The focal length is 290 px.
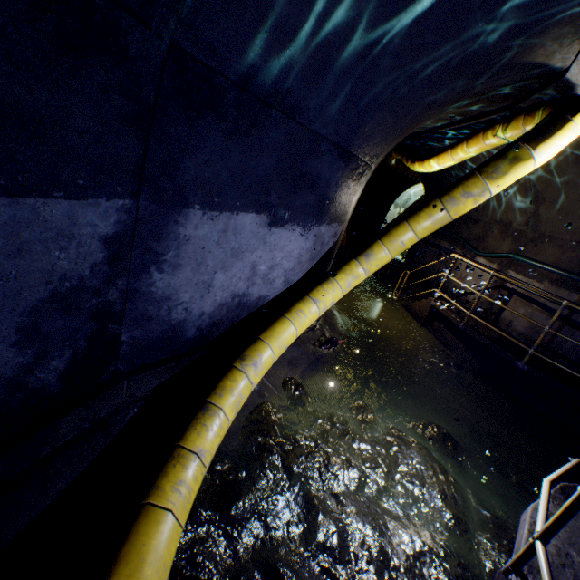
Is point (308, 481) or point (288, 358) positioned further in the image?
point (288, 358)

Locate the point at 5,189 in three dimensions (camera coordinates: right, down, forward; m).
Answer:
(-1.32, -0.47, 1.35)

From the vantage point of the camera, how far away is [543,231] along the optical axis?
251 inches

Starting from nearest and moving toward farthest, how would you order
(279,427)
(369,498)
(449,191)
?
1. (369,498)
2. (279,427)
3. (449,191)

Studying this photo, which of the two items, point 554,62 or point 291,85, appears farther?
point 554,62

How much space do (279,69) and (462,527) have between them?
4361mm

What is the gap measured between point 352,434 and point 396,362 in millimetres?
2942

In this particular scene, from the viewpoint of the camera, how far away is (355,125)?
328cm

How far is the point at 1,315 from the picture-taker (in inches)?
61.2

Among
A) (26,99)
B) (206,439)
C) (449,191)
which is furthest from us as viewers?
(449,191)

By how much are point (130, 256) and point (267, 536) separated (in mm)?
2408

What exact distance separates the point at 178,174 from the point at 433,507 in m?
3.83

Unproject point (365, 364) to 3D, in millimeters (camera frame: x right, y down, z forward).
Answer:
(1355, 1338, 5191)

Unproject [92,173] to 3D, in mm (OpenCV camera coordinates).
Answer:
(-1137, -672, 1673)

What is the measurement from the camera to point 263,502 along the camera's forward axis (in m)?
2.50

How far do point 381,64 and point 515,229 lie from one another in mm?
6397

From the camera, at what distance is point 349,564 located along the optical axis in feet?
7.22

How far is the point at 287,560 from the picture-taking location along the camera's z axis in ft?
7.02

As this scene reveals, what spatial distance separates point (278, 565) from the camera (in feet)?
6.88

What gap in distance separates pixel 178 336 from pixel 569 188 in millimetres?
7472

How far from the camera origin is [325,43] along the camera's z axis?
7.61ft

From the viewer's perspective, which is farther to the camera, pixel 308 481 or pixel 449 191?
pixel 449 191

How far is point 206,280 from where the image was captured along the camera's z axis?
2914 mm
